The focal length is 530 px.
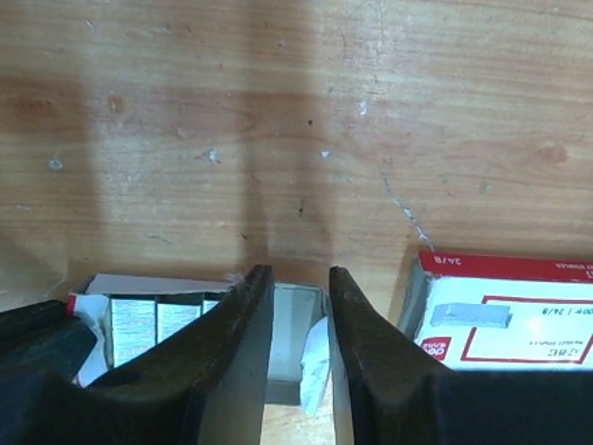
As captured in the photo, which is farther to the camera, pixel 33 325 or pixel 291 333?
pixel 291 333

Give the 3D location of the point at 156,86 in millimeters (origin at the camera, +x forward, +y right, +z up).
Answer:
(130, -34, 33)

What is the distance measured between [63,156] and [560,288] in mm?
143

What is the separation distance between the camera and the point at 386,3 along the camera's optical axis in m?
0.123

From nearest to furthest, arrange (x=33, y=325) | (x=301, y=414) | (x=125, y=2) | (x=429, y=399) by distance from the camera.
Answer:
(x=429, y=399), (x=125, y=2), (x=33, y=325), (x=301, y=414)

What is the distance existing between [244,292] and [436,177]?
0.062 meters

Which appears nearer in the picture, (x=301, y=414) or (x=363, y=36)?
(x=363, y=36)

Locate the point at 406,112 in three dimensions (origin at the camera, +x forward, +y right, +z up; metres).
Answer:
(0.137, 0.029, 0.029)

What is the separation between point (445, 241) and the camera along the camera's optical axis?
0.158m

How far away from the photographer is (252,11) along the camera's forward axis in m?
0.122

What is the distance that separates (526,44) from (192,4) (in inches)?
3.22

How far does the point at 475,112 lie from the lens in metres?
0.138

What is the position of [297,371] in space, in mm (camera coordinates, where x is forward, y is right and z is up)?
(177, 1, -49)

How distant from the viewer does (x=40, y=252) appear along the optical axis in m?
0.152

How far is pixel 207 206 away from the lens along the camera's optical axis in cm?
14.7

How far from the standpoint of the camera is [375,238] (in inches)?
6.15

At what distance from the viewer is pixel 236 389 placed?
100 millimetres

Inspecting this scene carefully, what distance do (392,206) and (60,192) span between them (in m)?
0.090

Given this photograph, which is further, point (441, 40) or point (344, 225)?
point (344, 225)

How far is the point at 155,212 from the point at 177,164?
0.63 inches

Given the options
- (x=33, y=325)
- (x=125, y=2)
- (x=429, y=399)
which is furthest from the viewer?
(x=33, y=325)

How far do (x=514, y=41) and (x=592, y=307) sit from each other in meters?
0.085

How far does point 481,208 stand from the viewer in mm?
153
